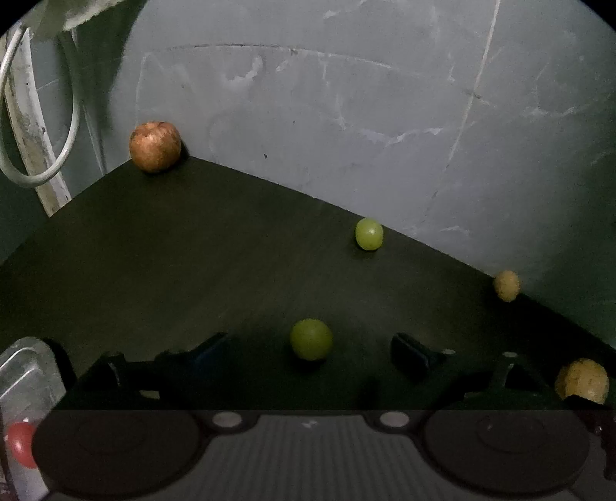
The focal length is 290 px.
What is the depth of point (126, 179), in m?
0.278
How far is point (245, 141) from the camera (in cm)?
27.2
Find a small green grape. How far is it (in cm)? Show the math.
Pixel: (369, 232)
Edge pixels: (369, 218), (369, 250)
Size in the image = 250 − 218 = 32 px
Actual size ≈ 2.6 cm
Depth = focal length × actual size ÷ size in the image = 290 × 2.6 ÷ 32 = 23.6 cm
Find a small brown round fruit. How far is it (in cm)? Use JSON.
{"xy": [154, 145], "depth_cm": 25.3}
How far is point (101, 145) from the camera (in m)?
0.407
